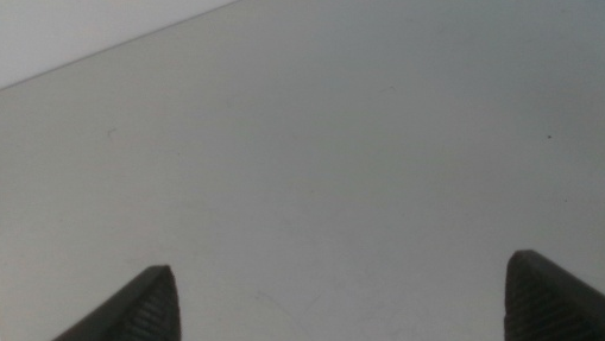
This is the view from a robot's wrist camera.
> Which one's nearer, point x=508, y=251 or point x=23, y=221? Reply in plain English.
Point x=508, y=251 is nearer the lens.
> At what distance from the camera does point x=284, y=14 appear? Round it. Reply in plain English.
25 in from the camera.
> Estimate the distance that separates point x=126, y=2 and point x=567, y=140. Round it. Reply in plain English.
Approximately 18 in.
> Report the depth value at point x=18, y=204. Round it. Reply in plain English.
The camera is 20 in from point x=18, y=204.
